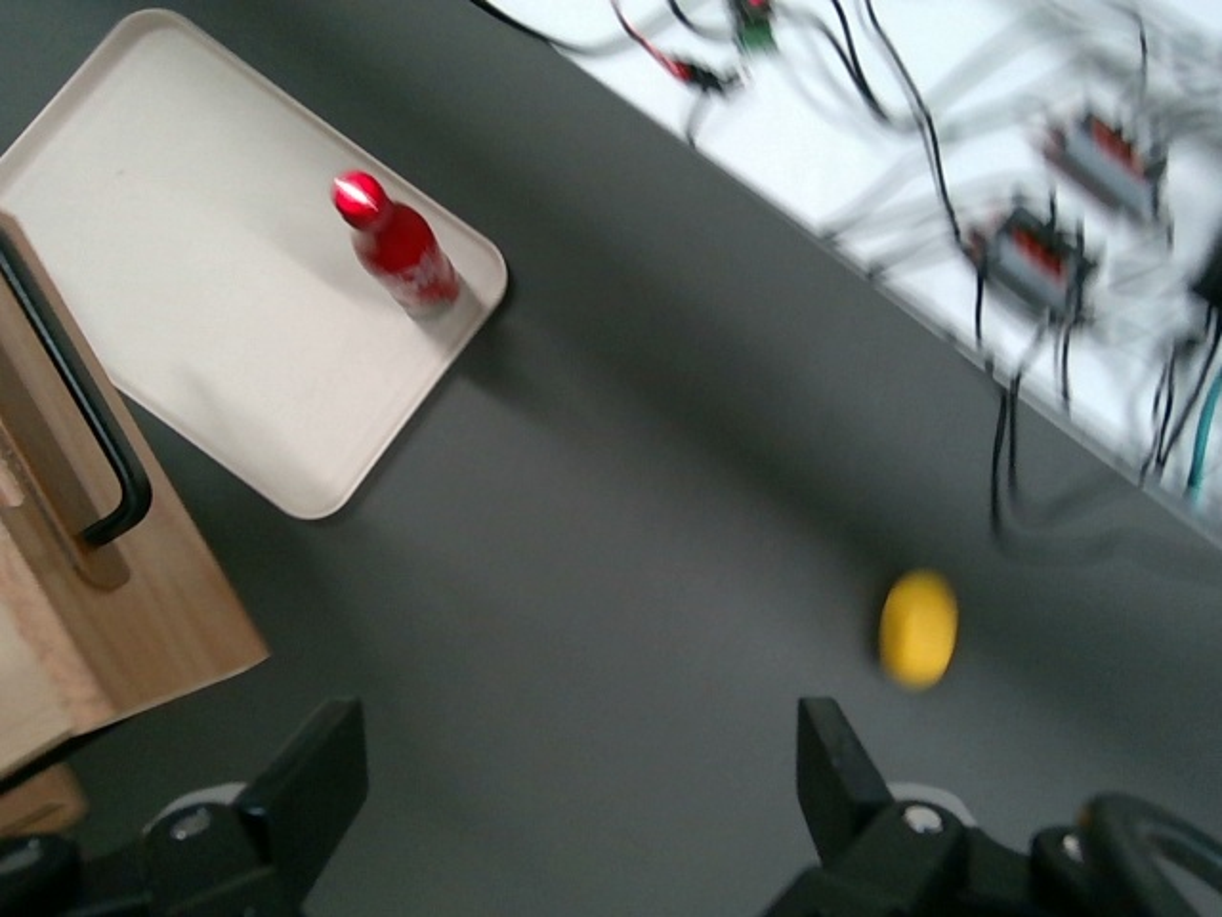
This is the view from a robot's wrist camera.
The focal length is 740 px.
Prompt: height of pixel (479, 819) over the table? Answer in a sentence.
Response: Pixel (479, 819) is 0.0cm above the table.

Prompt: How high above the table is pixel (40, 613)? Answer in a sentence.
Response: Pixel (40, 613) is 32.0cm above the table.

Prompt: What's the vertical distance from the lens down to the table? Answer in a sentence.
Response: The lens's height over the table is 60.1cm.

